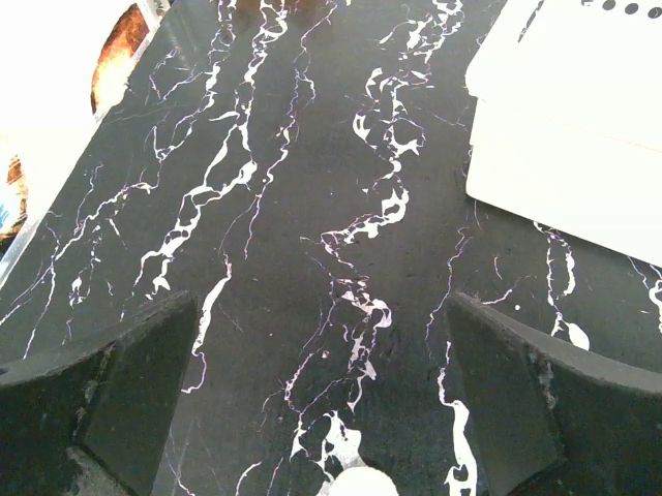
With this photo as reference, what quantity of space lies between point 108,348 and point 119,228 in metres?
0.208

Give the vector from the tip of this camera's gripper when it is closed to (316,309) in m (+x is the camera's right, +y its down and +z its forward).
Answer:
(-0.003, 0.014, 0.079)

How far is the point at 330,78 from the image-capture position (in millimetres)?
326

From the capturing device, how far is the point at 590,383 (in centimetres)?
7.0

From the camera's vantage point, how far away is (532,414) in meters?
0.089

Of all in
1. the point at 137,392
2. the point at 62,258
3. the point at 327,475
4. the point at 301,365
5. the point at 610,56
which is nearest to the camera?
the point at 137,392

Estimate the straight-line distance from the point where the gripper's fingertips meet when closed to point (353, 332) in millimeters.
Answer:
76

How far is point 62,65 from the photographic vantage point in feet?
1.205

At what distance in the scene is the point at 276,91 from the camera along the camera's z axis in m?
0.326

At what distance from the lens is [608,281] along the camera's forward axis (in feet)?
0.707

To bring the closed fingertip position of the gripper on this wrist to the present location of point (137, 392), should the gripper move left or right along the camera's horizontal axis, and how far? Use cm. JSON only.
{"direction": "left", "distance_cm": 4.7}

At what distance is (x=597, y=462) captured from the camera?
0.068m

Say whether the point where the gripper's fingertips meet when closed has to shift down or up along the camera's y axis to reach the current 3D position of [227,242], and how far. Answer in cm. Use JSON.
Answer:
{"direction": "up", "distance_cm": 2.5}

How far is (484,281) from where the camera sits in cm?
22.4

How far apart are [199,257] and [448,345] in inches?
6.16

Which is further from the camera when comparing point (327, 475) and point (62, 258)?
point (62, 258)

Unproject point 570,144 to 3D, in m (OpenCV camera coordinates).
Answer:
(0.111, -0.049, 0.181)

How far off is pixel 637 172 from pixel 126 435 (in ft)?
0.705

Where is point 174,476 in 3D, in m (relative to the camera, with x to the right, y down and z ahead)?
(-0.072, 0.109, 0.194)

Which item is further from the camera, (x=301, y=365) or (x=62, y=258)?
(x=62, y=258)

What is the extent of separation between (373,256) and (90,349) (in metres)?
0.173

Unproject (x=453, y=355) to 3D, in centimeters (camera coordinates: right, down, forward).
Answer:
(6.7, 5.3, 20.6)

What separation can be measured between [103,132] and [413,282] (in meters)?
0.274

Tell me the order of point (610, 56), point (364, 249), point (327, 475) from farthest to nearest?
point (610, 56) > point (364, 249) > point (327, 475)

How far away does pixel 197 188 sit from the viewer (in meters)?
0.284

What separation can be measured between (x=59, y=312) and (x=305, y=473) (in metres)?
0.178

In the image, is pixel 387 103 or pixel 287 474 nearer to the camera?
pixel 287 474
